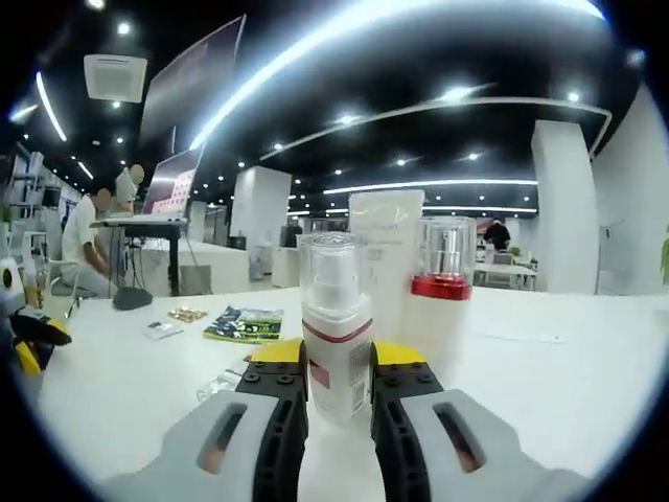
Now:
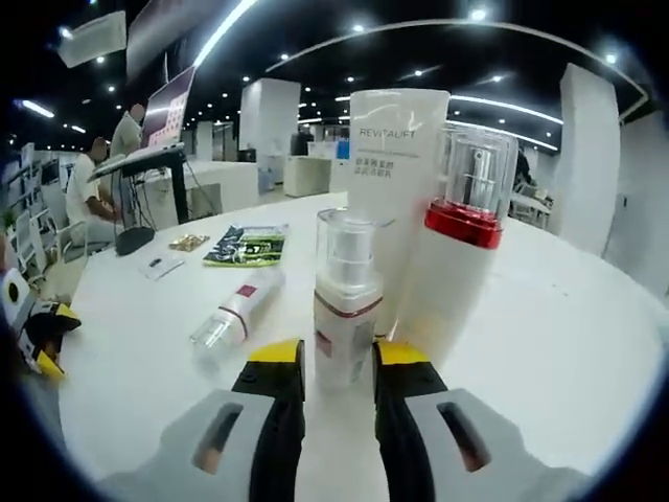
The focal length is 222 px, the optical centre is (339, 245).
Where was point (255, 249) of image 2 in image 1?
[254, 328]
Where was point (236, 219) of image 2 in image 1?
[231, 300]
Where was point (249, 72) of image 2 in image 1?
[245, 158]
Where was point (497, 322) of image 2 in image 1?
[489, 377]
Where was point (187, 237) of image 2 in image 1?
[186, 310]
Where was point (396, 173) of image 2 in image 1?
[387, 257]
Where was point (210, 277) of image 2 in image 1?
[210, 348]
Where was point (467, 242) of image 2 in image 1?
[444, 298]
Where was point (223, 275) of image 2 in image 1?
[223, 347]
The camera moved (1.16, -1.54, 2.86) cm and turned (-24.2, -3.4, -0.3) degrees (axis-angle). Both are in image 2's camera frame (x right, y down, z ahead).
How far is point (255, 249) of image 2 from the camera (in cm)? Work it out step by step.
In image 1: (254, 328)
Lens distortion: too large to triangulate
Depth by eye ≈ 31.5 cm
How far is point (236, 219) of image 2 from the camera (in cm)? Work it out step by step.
In image 1: (231, 300)
Lens distortion: too large to triangulate
Depth by eye ≈ 44.3 cm
